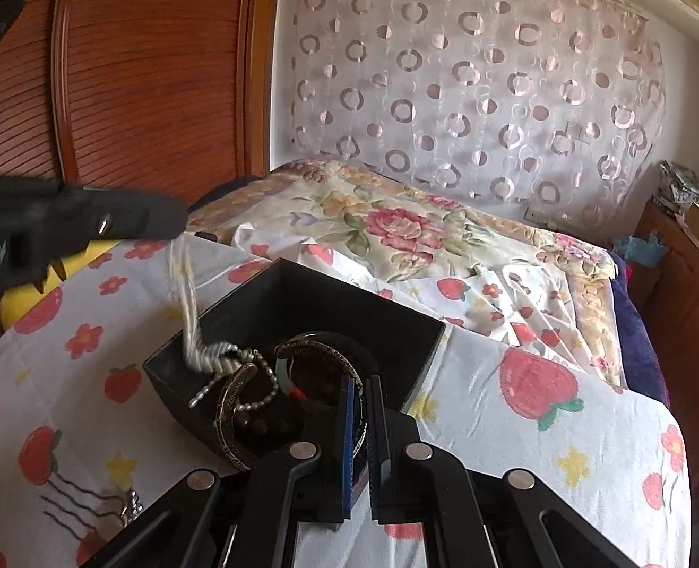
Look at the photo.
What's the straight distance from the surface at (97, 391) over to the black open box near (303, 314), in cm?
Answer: 17.9
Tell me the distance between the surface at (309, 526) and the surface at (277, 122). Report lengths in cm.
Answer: 233.2
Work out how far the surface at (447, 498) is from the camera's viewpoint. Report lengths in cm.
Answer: 5.8
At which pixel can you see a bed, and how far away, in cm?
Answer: (414, 223), 104.1 cm
